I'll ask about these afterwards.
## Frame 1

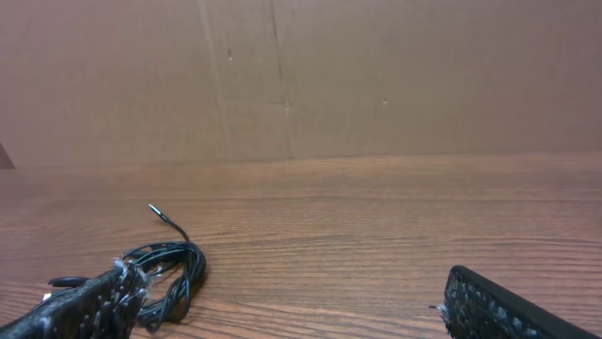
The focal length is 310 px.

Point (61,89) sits 711 millimetres from the camera.
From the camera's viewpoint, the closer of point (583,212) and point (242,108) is point (583,212).
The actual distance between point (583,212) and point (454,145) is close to 235 millimetres.
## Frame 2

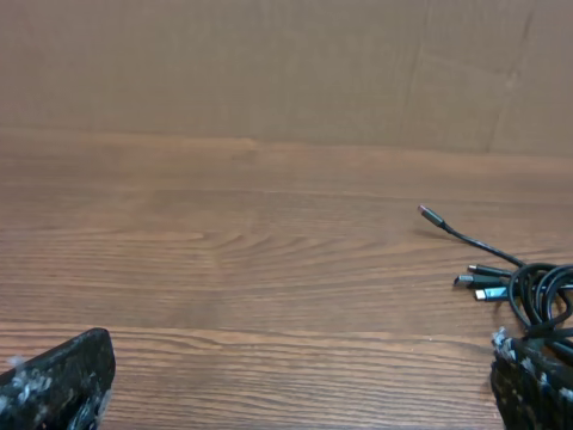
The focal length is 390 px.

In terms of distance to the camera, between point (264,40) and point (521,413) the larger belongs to point (264,40).
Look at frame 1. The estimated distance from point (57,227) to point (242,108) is 392 millimetres.
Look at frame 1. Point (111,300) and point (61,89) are 841 millimetres apart.
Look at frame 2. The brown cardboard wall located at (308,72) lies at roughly 548 millimetres from the camera.
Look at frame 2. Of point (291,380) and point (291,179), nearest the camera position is point (291,380).
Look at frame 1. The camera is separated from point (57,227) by 522 millimetres.
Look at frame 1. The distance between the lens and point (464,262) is 337 millimetres.
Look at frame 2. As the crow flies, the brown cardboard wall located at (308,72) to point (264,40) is 73 millimetres.
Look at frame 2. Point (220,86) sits 564 millimetres from the camera.
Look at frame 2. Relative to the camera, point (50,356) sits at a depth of 78 millimetres.
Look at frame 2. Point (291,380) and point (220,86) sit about 435 millimetres from each other.
